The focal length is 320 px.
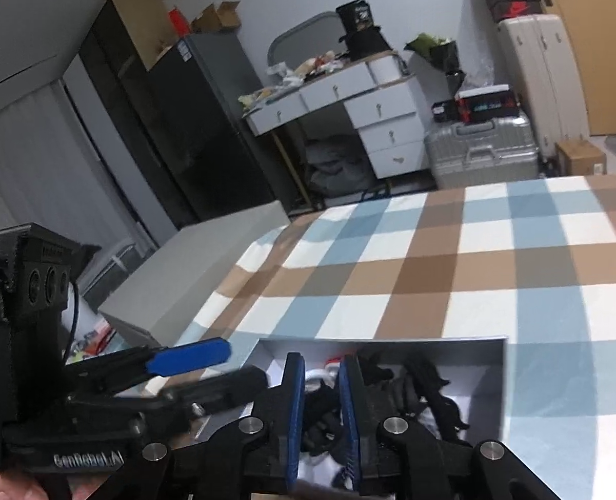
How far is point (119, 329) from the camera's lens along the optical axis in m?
0.60

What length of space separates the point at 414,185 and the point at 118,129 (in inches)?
98.48

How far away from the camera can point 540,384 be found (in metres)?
0.15

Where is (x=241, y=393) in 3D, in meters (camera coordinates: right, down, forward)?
(-0.031, 0.065, 0.133)

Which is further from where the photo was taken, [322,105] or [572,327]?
[322,105]

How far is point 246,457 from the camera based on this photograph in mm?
66

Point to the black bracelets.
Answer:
(395,387)

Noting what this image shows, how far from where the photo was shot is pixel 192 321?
43.4cm

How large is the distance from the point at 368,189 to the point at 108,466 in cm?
179.6

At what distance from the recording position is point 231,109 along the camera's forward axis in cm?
178.0

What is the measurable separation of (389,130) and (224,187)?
1.23 meters

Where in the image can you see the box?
(385, 341)

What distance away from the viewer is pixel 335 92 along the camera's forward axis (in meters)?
1.44

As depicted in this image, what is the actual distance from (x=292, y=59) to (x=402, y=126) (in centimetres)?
92.7

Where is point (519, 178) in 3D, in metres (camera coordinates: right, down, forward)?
(0.841, -0.313, 1.046)

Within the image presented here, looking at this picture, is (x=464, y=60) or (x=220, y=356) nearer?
(x=220, y=356)

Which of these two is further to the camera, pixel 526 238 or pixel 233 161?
pixel 233 161

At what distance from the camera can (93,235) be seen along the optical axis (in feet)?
9.03

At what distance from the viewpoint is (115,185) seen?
9.073ft
